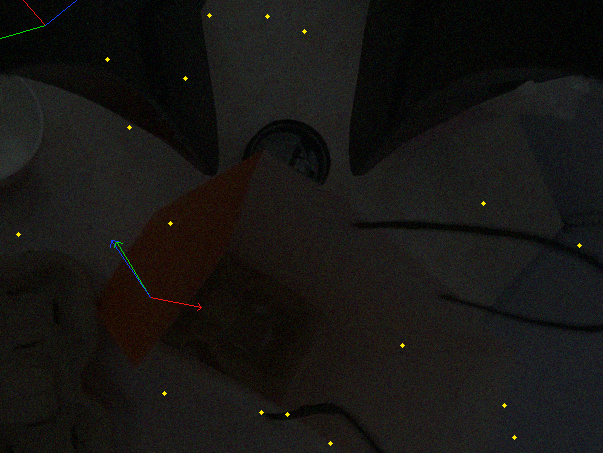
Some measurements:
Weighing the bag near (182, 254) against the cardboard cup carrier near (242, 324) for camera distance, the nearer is the bag.
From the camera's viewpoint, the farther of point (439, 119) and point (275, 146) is point (275, 146).
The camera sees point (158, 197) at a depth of 0.42 m.
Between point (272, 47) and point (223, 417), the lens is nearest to point (223, 417).
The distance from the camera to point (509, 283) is 0.72 m.
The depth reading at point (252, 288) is 0.43 m.
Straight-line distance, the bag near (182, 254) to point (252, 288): 0.22 m.
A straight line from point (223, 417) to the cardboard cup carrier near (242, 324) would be 0.10 m long.
